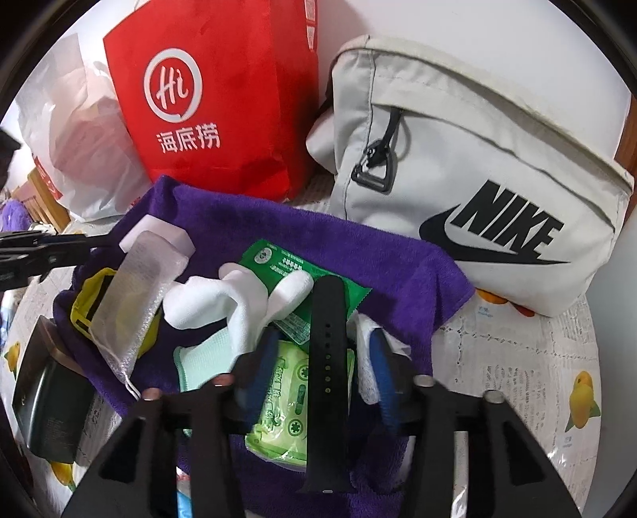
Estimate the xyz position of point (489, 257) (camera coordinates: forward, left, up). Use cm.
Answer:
(15.6, -12.6, 1.1)

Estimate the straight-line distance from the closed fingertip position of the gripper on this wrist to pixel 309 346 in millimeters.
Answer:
10

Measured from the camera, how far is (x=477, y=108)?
0.378ft

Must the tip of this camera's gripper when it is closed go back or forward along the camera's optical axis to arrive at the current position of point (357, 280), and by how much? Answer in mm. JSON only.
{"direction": "forward", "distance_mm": 64}

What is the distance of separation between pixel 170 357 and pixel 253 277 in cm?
9.8

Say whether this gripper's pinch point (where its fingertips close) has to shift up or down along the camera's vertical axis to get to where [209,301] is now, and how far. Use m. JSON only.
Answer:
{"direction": "up", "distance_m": 0.022}

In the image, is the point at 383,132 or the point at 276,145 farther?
the point at 276,145

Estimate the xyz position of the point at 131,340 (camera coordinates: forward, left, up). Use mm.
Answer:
(122, 128, -46)

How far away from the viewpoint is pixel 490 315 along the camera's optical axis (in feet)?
0.589

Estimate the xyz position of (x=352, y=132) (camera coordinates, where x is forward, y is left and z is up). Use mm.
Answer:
(174, -23, 112)

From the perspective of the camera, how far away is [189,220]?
0.241 m

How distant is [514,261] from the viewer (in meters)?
0.149

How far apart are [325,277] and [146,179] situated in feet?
1.078

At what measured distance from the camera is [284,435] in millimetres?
108

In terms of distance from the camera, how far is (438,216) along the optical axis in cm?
15.8

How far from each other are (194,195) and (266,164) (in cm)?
8.6

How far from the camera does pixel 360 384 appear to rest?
12.6 cm

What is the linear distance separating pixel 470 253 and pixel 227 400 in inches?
7.05

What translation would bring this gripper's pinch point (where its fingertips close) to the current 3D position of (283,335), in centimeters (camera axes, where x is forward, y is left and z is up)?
(2.0, 2.6, -0.4)

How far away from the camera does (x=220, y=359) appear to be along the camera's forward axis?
5.28 inches

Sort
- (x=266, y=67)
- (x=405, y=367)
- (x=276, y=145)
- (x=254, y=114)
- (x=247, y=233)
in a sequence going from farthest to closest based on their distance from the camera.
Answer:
1. (x=247, y=233)
2. (x=276, y=145)
3. (x=254, y=114)
4. (x=266, y=67)
5. (x=405, y=367)

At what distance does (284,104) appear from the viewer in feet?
0.575

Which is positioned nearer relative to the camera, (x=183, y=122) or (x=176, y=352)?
(x=176, y=352)

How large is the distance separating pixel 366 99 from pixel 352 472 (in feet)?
0.802

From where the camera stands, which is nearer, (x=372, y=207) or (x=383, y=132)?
(x=383, y=132)

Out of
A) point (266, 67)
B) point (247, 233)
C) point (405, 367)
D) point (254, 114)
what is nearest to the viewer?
point (405, 367)

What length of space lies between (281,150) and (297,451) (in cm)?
23.2
